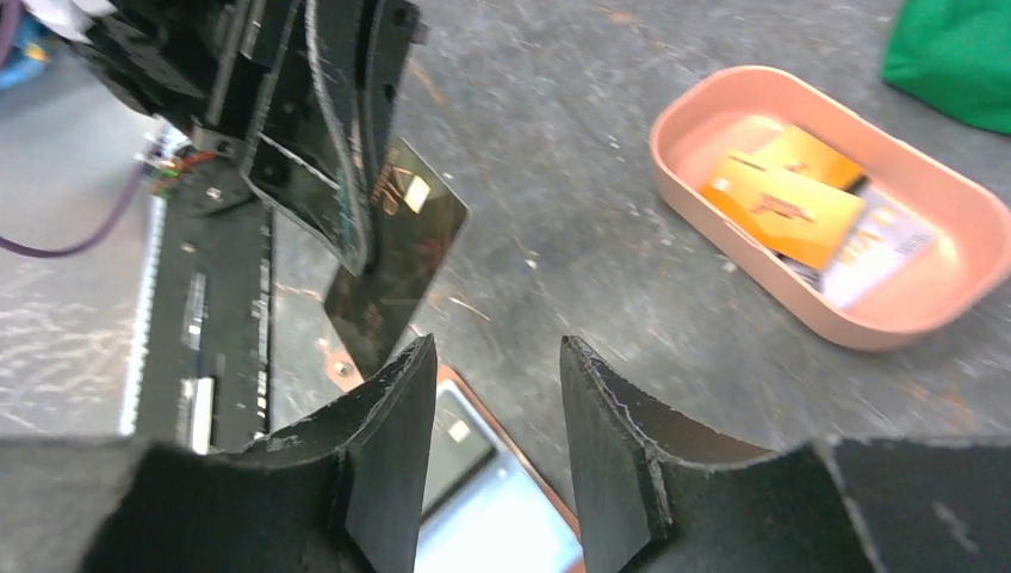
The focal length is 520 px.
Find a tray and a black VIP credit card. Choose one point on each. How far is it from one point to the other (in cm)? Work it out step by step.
Tray: pixel (735, 110), depth: about 35.4 cm
Black VIP credit card: pixel (419, 214), depth: about 18.6 cm
Gap in the image plane: about 21.3 cm
Depth gap = 35.4 - 18.6 = 16.8 cm
Distance = sqrt(gap in the image plane^2 + depth gap^2) = sqrt(21.3^2 + 16.8^2) = 27.1 cm
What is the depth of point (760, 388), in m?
0.290
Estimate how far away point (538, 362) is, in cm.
33.1
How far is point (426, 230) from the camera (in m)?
0.183
